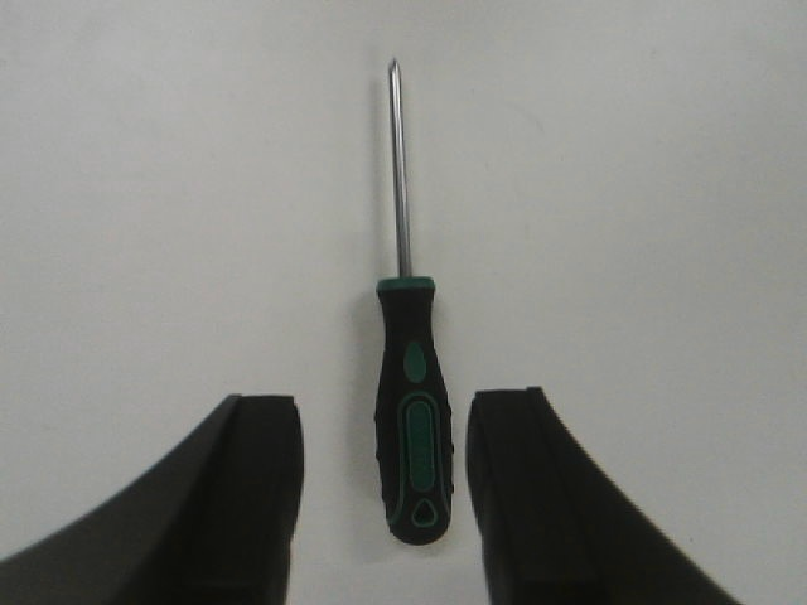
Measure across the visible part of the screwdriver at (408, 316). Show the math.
True span ≈ 20.9 cm
Endpoints: (398, 65), (418, 543)
Apparent span = √((418 − 398)² + (543 − 65)²) = 478 px
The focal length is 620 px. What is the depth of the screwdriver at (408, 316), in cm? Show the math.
Distance from the camera = focal length × true span / apparent span = 620 × 20.9 / 478 = 27.1 cm
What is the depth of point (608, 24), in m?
0.311
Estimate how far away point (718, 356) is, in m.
0.304
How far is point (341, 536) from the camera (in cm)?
27.0
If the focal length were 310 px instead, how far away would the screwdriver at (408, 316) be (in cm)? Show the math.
Distance from the camera = focal length × true span / apparent span = 310 × 20.9 / 478 = 13.6 cm
